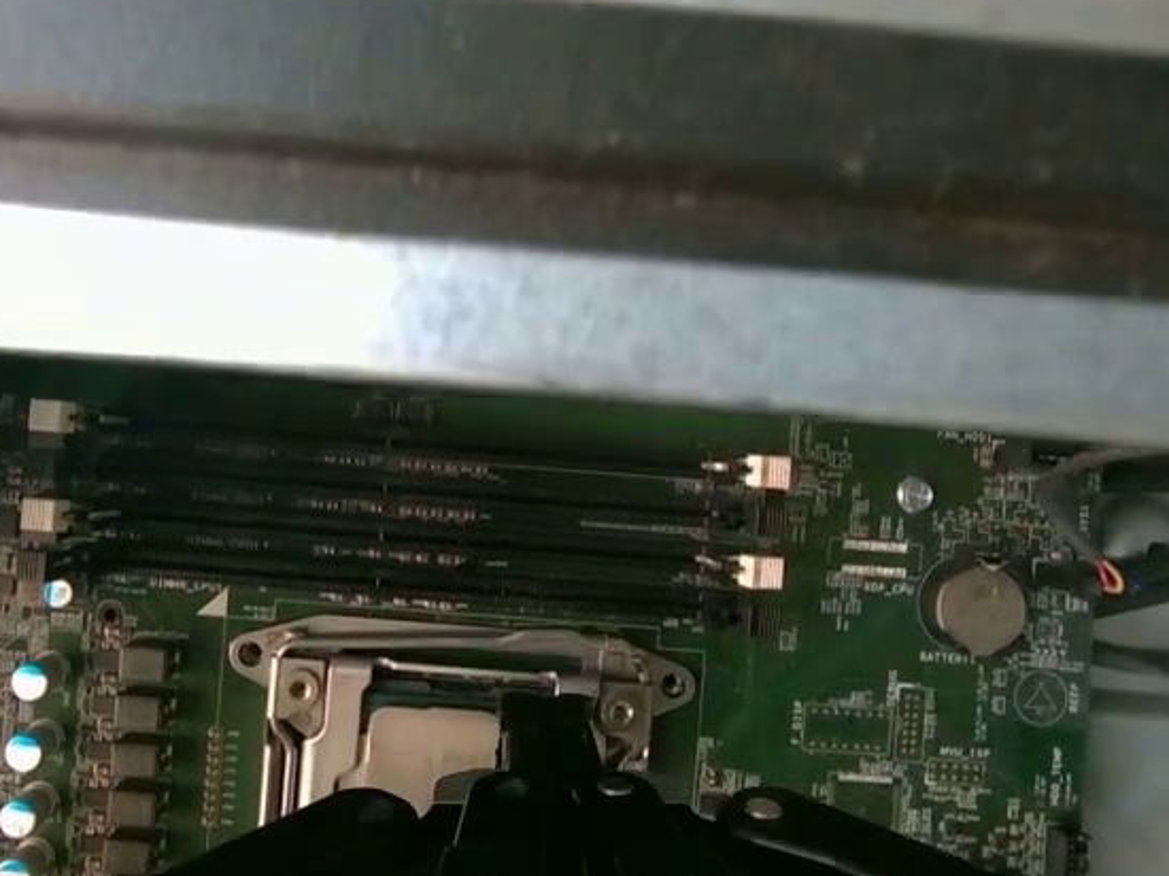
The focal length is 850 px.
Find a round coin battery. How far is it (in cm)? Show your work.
Pixel: (980, 607)
Edge pixels: (917, 605), (1029, 605)
Apparent size = 1029 - 917 = 112 px
True size ≈ 2.4 cm
Depth = focal length * true size / apparent size = 850 * 2.4 / 112 = 18.2 cm
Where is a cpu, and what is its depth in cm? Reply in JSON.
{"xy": [421, 749], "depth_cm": 17.9}
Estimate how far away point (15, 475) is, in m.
0.19
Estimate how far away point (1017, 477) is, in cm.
19.1
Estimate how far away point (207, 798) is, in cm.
18.5
